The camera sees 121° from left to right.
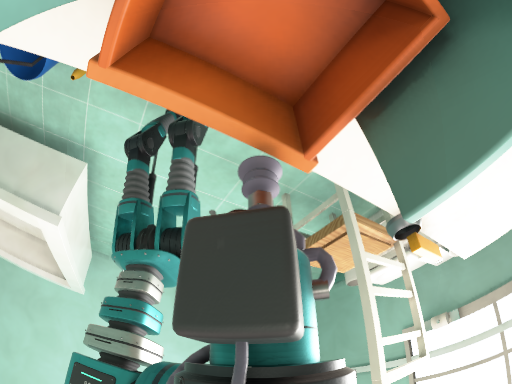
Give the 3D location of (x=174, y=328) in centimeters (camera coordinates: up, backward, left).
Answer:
(-3.3, -5.1, 2.0)

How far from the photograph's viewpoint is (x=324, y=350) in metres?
2.574

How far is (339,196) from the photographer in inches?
47.21

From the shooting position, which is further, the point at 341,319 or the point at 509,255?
the point at 341,319

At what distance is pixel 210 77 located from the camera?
0.139 metres

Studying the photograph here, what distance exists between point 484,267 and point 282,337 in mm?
2465

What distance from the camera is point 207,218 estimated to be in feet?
0.229

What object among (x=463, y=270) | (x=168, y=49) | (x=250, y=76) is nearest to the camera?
(x=168, y=49)

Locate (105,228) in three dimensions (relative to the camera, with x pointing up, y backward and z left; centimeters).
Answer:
(-36.9, -211.5, 152.2)

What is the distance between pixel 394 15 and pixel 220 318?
0.549ft

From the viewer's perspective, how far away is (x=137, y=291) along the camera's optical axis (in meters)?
0.507

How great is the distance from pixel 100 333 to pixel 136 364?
105mm

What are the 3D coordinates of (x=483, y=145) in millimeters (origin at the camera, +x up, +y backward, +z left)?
(18, -63, -88)

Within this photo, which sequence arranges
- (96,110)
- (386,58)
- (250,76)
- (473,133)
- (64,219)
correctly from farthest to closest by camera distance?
1. (96,110)
2. (64,219)
3. (250,76)
4. (386,58)
5. (473,133)

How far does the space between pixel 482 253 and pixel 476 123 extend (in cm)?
242.1

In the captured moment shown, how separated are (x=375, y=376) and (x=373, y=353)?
9.4cm

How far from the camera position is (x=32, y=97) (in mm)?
988

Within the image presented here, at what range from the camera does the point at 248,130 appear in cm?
13.0

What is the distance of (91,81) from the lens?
997 millimetres

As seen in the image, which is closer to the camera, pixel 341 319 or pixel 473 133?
pixel 473 133

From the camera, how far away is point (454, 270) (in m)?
1.638

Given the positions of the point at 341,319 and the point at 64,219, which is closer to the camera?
the point at 64,219

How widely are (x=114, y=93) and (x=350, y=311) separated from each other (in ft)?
10.142
